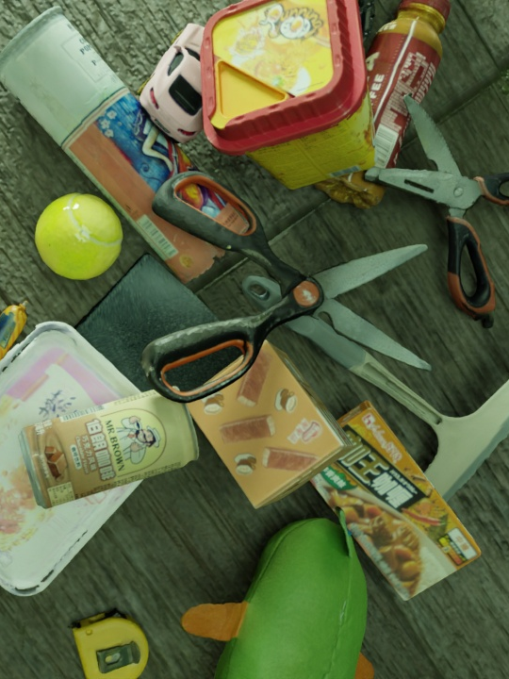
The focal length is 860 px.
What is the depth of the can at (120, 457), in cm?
60.3
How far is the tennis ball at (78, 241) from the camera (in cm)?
65.1
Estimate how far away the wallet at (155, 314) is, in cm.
69.0
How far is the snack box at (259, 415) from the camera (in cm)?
64.5
